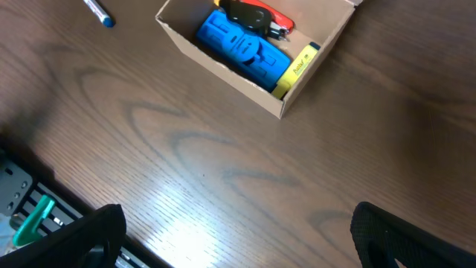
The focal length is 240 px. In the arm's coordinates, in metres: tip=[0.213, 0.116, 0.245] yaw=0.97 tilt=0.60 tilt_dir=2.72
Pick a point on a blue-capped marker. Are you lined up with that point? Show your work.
Blue-capped marker: pixel (101, 15)
Where the gripper would land if lowered vertically: (257, 186)
Offset right in the image ≈ -0.258 m
Offset up in the image ≈ 0.275 m
Image right, in the arm's axes = (cos(yaw), sin(yaw)) = (cos(0.97), sin(0.97)) = (0.565, 0.825)
Image up, in the arm's axes = (-sin(yaw), cos(yaw)) = (-0.825, 0.565)
Move = offset right × image right + offset up × image up = -0.258 × (0.565, 0.825) + 0.275 × (-0.825, 0.565) = (-0.373, -0.057) m
Goal = tip + move = (0.213, 0.116) + (-0.373, -0.057) = (-0.160, 0.059) m
Distance to move = √((-0.373)² + (-0.057)²) = 0.377 m
Lined up (within 0.02 m)? 0.377 ≥ 0.02, so no
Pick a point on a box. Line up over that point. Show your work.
Box: pixel (320, 16)
Where the gripper would land if lowered vertically: (257, 186)
Offset right in the image ≈ 0.085 m
Offset up in the image ≈ 0.223 m
Image right, in the arm's axes = (cos(yaw), sin(yaw)) = (cos(0.97), sin(0.97)) = (0.565, 0.825)
Image up, in the arm's axes = (-sin(yaw), cos(yaw)) = (-0.825, 0.565)
Move = offset right × image right + offset up × image up = 0.085 × (0.565, 0.825) + 0.223 × (-0.825, 0.565) = (-0.136, 0.196) m
Goal = tip + move = (0.213, 0.116) + (-0.136, 0.196) = (0.077, 0.312) m
Distance to move = √((-0.136)² + 0.196²) = 0.239 m
Lined up already (within 0.02 m)? 0.239 ≥ 0.02, so no
